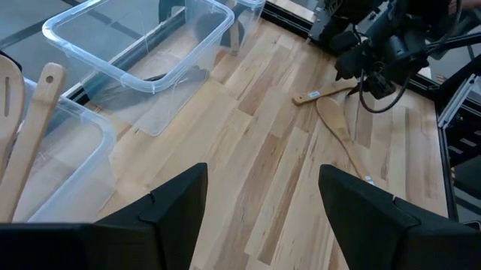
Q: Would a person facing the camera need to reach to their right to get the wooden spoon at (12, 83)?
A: yes
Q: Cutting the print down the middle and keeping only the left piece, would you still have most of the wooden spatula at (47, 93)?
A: yes
